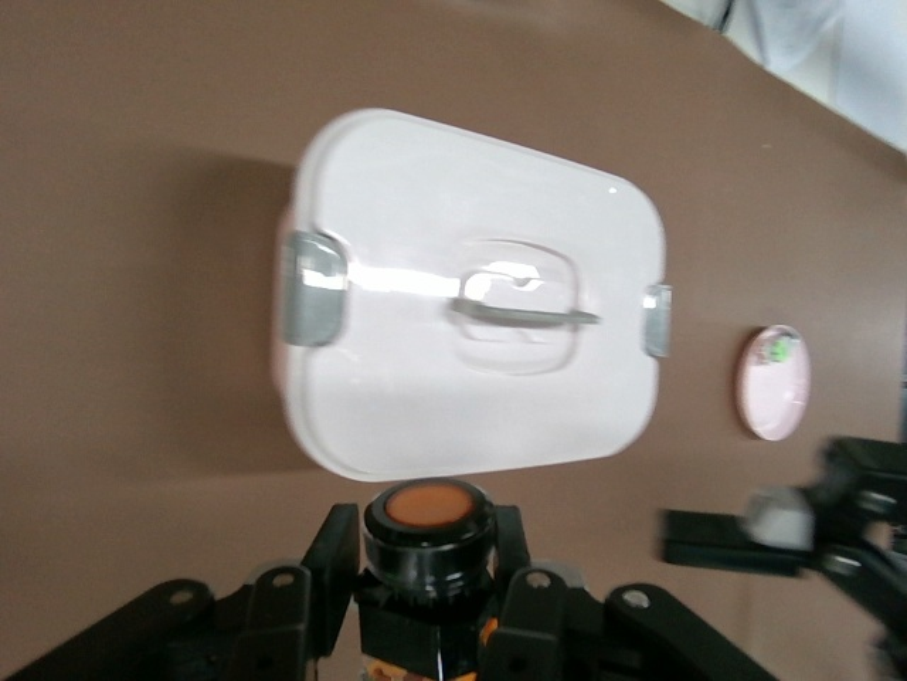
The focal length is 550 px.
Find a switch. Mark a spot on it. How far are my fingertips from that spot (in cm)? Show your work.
Where the fingertips would meet: pixel (423, 554), depth ≈ 16.4 cm
Switch: pixel (430, 514), depth ≈ 13.7 cm
Ahead = object depth − fingertip depth = 13.7 − 16.4 = -2.7 cm
Right of the fingertips ≈ 0.3 cm
Down from the fingertips ≈ -2.0 cm
Total distance = √(ahead² + right² + down²) = √((-2.7)² + 0.3² + (-2.0)²) = 3.4 cm
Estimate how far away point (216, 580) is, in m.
0.44
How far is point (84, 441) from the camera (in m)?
0.39
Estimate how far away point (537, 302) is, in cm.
41.1
